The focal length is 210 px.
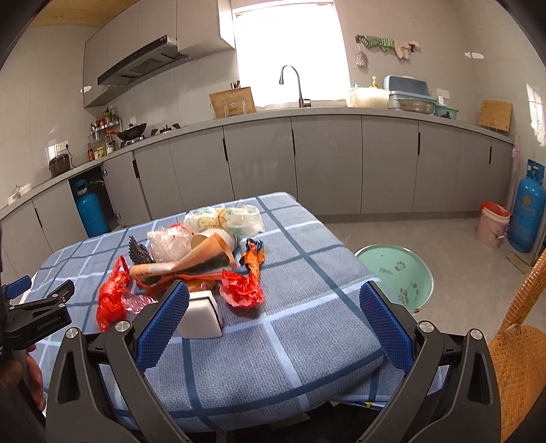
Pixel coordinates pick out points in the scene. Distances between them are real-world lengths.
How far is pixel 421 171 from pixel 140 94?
8.767 ft

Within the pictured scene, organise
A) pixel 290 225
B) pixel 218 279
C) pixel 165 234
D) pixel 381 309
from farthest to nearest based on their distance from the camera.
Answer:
pixel 290 225
pixel 165 234
pixel 218 279
pixel 381 309

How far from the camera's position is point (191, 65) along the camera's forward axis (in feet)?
4.74

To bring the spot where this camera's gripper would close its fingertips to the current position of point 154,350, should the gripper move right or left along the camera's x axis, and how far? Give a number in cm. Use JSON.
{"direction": "left", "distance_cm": 5.0}

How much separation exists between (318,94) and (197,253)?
5.630 feet

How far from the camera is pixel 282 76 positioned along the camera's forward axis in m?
1.23

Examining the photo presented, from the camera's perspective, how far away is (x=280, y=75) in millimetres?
1223

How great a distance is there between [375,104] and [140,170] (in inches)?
68.80

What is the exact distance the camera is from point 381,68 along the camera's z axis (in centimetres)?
125.4

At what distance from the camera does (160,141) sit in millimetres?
1277

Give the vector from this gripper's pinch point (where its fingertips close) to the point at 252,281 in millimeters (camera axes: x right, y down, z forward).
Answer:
(-30, 43, 152)

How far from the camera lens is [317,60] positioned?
4.379 ft

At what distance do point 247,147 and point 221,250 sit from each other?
1090 mm

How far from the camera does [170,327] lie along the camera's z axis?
0.269ft

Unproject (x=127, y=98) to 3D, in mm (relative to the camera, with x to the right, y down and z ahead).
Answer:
(-1630, -1403, 1614)

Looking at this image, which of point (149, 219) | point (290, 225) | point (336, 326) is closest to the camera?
point (336, 326)

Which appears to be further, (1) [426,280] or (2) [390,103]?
(2) [390,103]

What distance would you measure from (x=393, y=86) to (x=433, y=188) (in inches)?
32.56

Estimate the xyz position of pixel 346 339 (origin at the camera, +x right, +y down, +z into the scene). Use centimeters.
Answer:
(8.0, 12.7, 19.7)

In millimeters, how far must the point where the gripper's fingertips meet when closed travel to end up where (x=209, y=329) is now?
138

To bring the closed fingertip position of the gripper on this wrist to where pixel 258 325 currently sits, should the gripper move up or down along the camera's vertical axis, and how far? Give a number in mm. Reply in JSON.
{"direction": "down", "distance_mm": 86}

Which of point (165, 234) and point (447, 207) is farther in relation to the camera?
point (447, 207)

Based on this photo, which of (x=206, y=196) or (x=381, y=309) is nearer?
(x=381, y=309)

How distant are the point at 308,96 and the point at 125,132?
1.65 meters

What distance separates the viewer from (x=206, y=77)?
4.920 feet

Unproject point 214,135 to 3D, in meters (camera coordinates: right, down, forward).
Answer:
(-0.375, -0.567, 1.224)

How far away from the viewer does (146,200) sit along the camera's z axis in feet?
5.01
